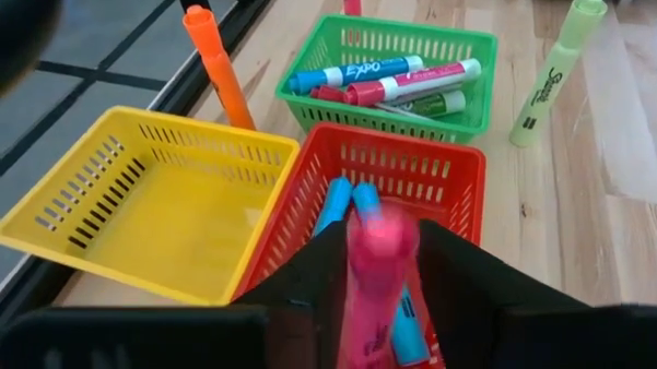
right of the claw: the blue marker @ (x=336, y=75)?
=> No
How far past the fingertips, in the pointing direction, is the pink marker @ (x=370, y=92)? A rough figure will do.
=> 16 centimeters
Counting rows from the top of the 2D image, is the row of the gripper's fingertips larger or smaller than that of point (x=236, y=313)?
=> Smaller
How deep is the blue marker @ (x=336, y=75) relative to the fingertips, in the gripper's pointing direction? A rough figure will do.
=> 18 centimeters
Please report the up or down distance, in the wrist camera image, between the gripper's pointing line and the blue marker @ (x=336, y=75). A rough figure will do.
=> Up by 3 centimeters
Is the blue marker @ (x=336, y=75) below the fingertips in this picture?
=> No
